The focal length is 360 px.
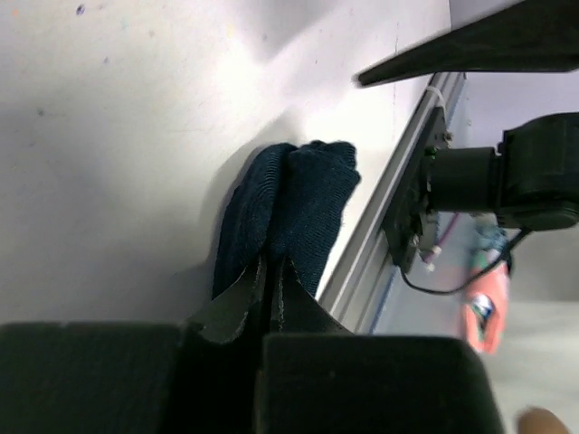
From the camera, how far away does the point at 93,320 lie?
103 millimetres

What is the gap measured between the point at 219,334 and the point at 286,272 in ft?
0.169

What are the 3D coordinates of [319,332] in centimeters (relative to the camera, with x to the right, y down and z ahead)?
(0.7, 2.4, 7.4)

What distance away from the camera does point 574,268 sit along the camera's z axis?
2.540 feet

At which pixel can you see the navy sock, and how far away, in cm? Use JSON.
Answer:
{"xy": [303, 200], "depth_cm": 13.9}

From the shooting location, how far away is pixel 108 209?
0.104 meters

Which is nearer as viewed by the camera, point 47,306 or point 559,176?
point 47,306

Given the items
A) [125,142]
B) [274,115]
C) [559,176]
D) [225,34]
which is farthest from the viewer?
[559,176]

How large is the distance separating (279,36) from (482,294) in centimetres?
62.5

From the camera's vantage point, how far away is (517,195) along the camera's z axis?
0.276 metres

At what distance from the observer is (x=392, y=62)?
116mm

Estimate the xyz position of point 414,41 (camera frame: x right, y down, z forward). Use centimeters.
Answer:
(12.3, -17.4, 34.2)

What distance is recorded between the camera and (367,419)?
0.094 feet

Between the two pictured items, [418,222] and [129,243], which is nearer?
[129,243]

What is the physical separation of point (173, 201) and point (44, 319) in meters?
0.051

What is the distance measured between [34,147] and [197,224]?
5.7 centimetres

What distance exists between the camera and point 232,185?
0.483 feet

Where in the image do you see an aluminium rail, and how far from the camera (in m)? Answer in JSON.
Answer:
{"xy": [365, 228], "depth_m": 0.263}

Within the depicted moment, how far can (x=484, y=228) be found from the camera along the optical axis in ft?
2.427
